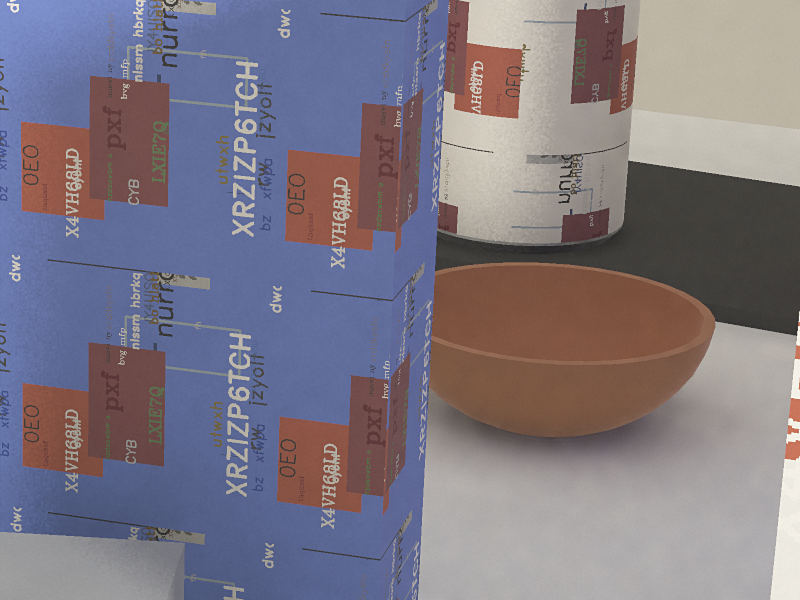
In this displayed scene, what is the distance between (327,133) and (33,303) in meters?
0.071

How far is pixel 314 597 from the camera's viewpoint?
46.5cm

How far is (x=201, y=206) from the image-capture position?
0.447m

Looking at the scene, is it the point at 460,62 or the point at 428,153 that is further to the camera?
the point at 460,62

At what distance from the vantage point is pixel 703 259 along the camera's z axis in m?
0.793

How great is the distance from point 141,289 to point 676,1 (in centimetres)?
265.0

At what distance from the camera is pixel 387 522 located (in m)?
0.462

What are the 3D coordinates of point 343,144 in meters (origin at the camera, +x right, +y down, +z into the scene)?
(-0.011, -0.029, 0.436)

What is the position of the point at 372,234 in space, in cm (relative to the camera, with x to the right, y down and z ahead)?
(-0.5, -1.2, 44.0)

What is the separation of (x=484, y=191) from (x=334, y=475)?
33.6 centimetres

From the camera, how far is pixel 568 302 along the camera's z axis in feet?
2.270

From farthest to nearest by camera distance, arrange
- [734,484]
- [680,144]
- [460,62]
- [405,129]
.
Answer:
[680,144], [460,62], [734,484], [405,129]

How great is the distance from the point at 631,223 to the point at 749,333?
10.6cm

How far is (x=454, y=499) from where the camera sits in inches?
23.51

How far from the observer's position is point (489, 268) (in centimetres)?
68.9

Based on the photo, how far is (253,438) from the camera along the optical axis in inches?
18.04

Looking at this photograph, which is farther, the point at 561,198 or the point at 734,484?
the point at 561,198
